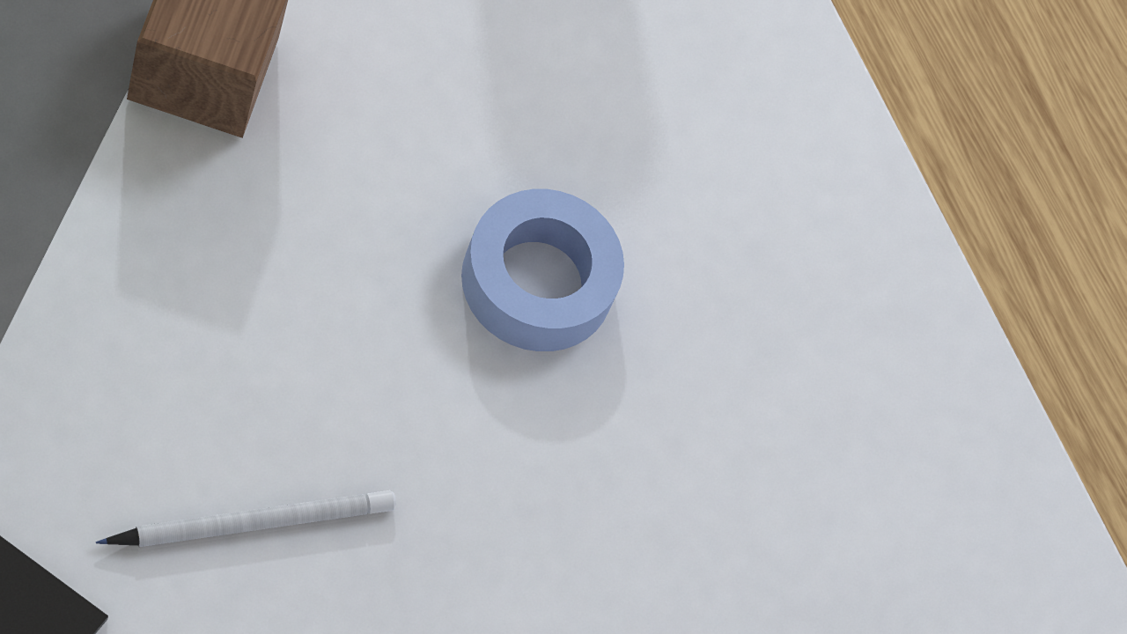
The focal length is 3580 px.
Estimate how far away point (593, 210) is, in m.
1.27
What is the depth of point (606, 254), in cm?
126.6
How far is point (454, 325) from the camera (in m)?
1.26
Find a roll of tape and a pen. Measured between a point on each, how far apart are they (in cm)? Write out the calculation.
Roll of tape: pixel (561, 232), depth ≈ 127.5 cm
Pen: pixel (254, 519), depth ≈ 120.9 cm
Gap in the image plane ≈ 14.3 cm
Depth gap = 127.5 - 120.9 = 6.6 cm
Straight-line distance = √(gap in the image plane² + depth gap²) = √(14.3² + 6.6²) = 15.7 cm
